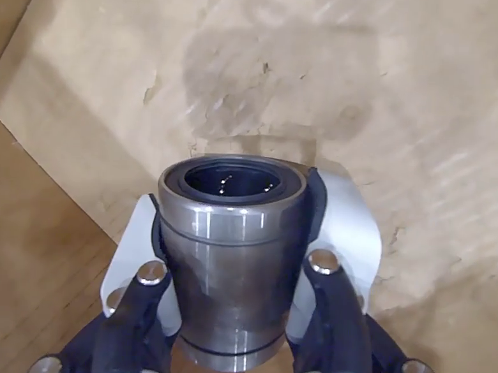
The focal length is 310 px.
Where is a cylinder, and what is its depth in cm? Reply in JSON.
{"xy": [233, 215], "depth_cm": 8.5}
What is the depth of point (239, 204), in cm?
8.6
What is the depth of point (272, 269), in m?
0.095
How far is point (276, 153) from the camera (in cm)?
12.4
